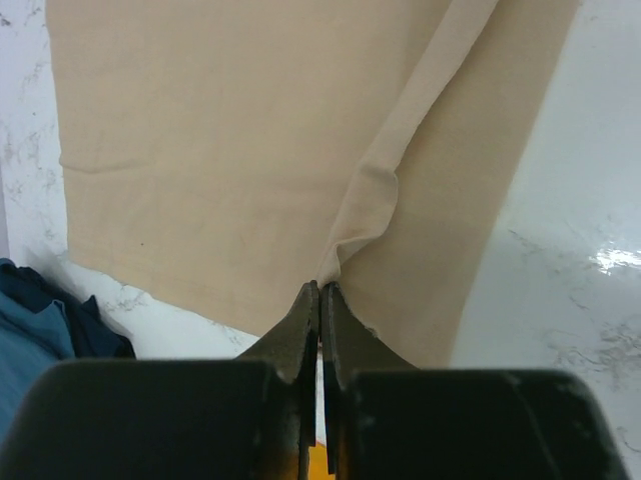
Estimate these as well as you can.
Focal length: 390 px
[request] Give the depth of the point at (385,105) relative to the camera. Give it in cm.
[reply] 19.5 cm.
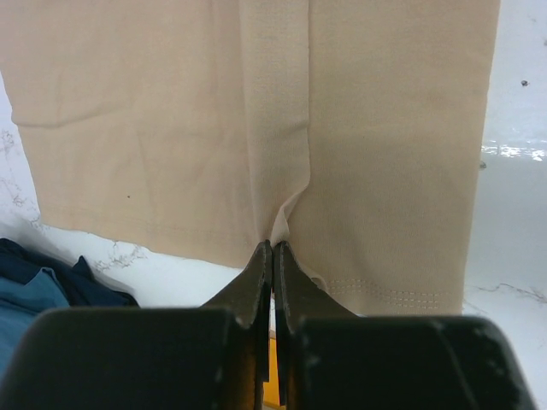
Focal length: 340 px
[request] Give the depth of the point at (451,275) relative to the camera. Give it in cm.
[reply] 16.8 cm.
